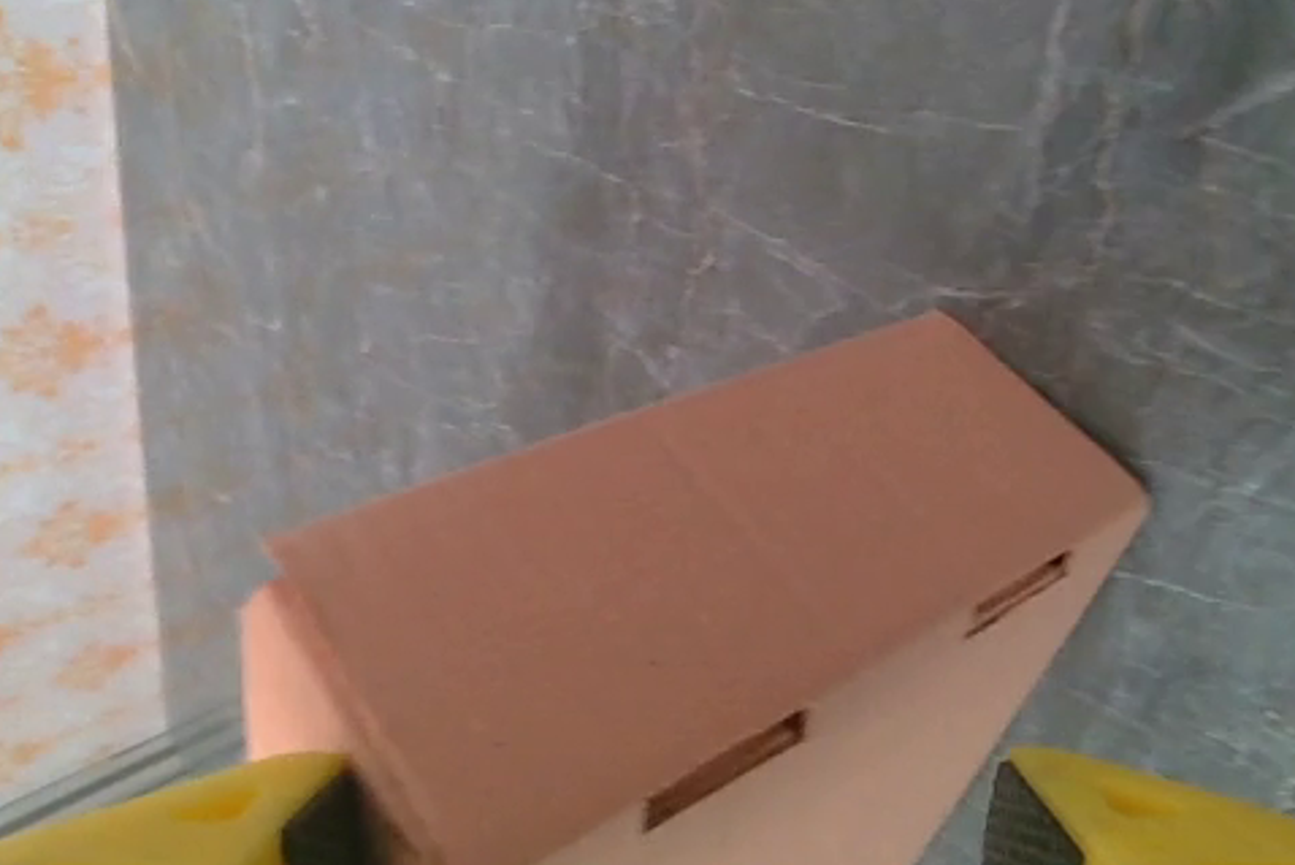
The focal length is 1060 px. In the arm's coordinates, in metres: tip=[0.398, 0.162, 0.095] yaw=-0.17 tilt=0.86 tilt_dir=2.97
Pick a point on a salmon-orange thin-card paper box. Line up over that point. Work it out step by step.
Salmon-orange thin-card paper box: pixel (667, 676)
Spot straight below the gripper: (678, 796)
Offset right in the picture ≈ -0.006 m
Offset up in the picture ≈ 0.008 m
Picture right, in the arm's axes = (cos(yaw), sin(yaw)) = (cos(-0.17), sin(-0.17)) = (0.986, -0.169)
Picture up, in the arm's axes = (-sin(yaw), cos(yaw)) = (0.169, 0.986)
Move = offset right × picture right + offset up × picture up = -0.006 × (0.986, -0.169) + 0.008 × (0.169, 0.986) = (-0.005, 0.009) m
Goal = tip + move = (0.398, 0.162) + (-0.005, 0.009) = (0.393, 0.171) m
Length of the move = √((-0.005)² + 0.009²) = 0.010 m
Lined up before the move (within 0.02 m)? 0.010 < 0.02, so yes
